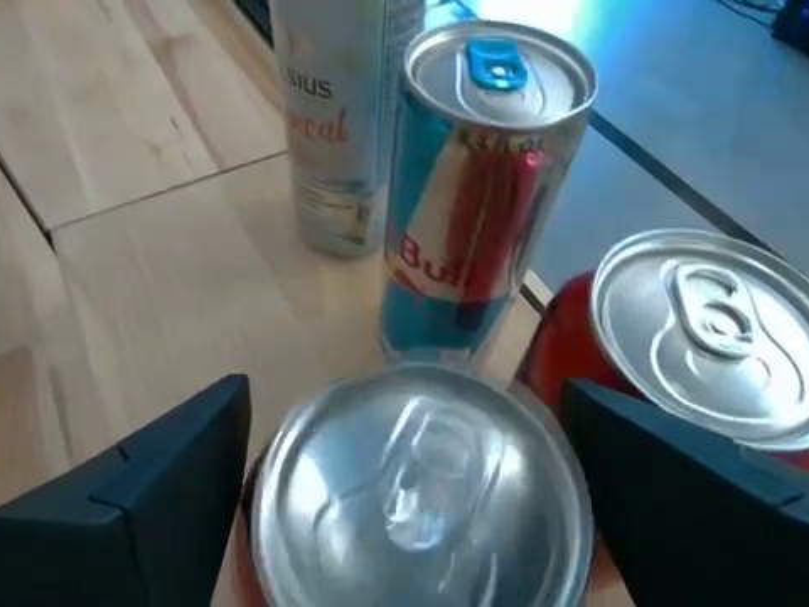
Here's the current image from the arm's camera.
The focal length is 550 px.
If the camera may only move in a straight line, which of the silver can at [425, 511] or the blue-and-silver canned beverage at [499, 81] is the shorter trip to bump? the silver can
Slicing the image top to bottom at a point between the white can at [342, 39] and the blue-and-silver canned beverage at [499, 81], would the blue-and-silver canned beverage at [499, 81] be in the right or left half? right
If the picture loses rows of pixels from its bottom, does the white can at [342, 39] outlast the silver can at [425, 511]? yes
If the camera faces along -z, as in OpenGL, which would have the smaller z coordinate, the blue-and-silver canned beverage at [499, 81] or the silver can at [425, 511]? the blue-and-silver canned beverage
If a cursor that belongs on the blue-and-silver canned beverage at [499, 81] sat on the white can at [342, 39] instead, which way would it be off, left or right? left
